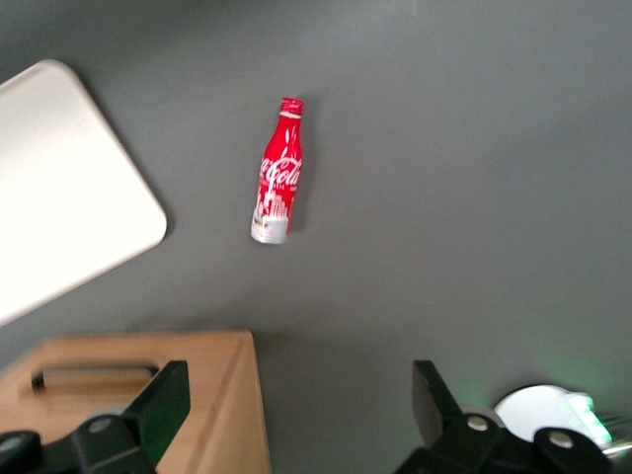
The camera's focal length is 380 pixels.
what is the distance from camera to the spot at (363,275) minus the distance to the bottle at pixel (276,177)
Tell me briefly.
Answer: 107 mm more distance.
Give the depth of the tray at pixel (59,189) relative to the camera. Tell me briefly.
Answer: The tray at pixel (59,189) sits about 529 mm away.
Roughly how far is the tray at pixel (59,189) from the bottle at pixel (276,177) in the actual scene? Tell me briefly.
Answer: It comes to 316 mm.
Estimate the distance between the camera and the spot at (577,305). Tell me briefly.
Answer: Approximately 599 mm.
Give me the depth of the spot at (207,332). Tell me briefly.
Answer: The camera is 605 mm from the spot at (207,332).
